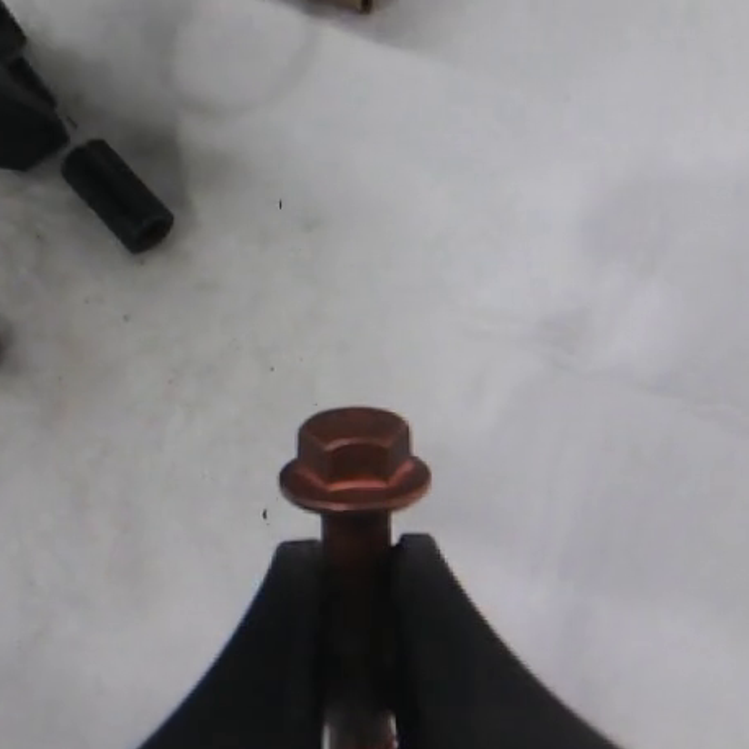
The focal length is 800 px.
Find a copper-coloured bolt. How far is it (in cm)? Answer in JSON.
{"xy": [354, 465], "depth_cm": 9.6}
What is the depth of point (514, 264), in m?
0.260
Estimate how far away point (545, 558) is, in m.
0.247
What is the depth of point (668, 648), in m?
0.242
